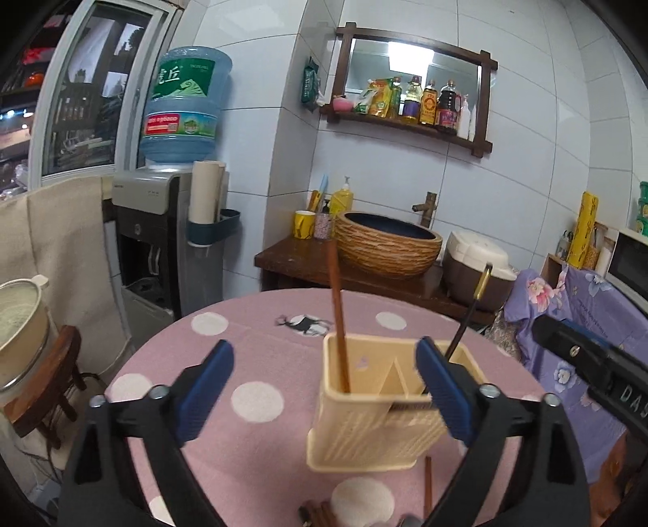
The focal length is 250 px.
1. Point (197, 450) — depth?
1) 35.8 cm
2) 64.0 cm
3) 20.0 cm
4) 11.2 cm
3) 20.0 cm
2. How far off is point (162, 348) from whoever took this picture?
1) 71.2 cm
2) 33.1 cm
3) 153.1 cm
2) 33.1 cm
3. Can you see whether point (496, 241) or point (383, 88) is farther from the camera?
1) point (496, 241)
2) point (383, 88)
1) point (496, 241)
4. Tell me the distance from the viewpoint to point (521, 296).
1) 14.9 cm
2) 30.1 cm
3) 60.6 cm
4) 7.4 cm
3) 60.6 cm
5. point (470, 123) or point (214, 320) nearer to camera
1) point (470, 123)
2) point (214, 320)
2) point (214, 320)
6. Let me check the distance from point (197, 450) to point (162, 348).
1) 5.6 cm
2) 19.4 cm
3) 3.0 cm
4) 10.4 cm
2) 19.4 cm
